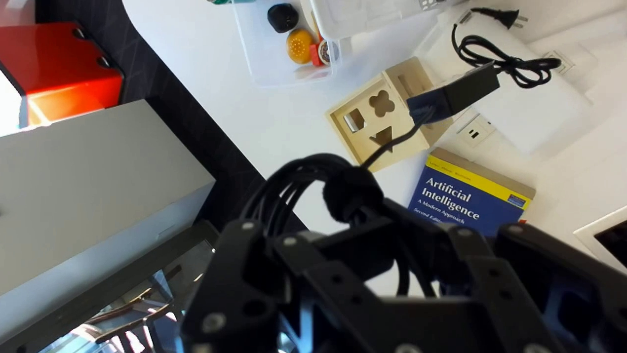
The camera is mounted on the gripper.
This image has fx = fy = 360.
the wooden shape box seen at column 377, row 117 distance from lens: 59.3 cm.
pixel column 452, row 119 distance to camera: 65.1 cm.
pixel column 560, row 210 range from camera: 62.1 cm.
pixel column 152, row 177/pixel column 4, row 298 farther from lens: Pixel column 152, row 177.
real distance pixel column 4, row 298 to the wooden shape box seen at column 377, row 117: 168.6 cm.
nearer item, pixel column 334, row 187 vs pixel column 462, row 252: Pixel column 462, row 252.
